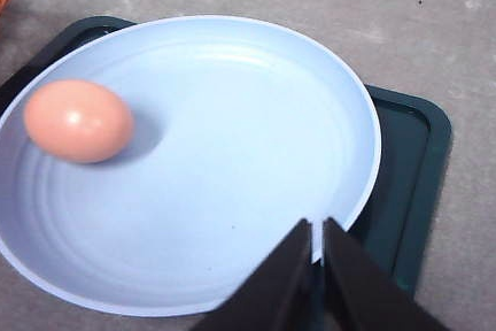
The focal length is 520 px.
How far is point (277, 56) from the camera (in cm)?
33.3
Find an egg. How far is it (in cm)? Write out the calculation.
Position in the image: (78, 121)
Edges: (78, 79), (78, 162)
Size in pixels = 162 - 79 = 83 px
Physical size ≈ 4.4 cm
Distance from the camera = focal length * physical size / size in pixels = 520 * 4.4 / 83 = 27.6 cm
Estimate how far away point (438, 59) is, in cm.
36.4
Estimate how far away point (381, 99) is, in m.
0.325
